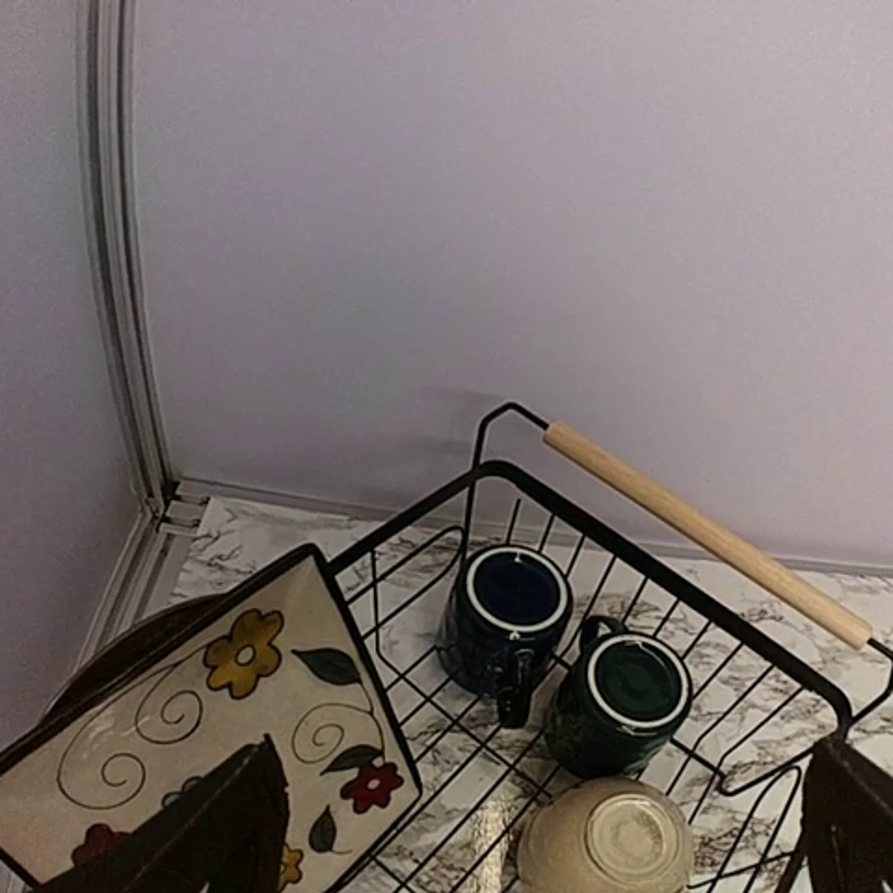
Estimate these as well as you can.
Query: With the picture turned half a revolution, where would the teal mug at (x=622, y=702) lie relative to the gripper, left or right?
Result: left
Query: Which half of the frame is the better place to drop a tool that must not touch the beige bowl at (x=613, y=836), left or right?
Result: left
